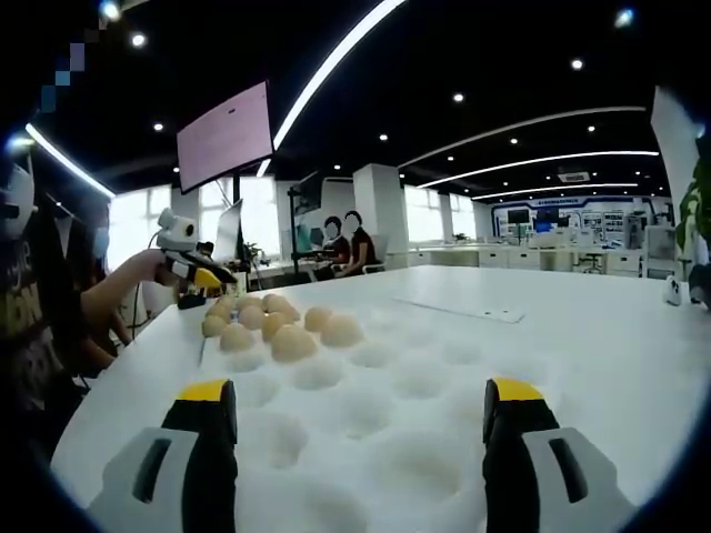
[INFO] the point at 378,441 depth (from camera): 9 centimetres.
[INFO] depth order the point at 360,251 vs the point at 180,363 - farther: The point at 360,251.
[INFO] point-to-point distance the point at 180,363–the point at 360,251: 225 centimetres.
[INFO] distance camera to the point at 493,396: 8 centimetres.
[INFO] depth order the point at 226,170 vs the point at 439,160 - farther: The point at 439,160.
[INFO] distance from the point at 493,396 to the point at 378,441: 6 centimetres.
[INFO] the point at 520,239 camera depth: 468 centimetres.
[INFO] measured distance the point at 520,239 to the point at 439,160: 272 centimetres.
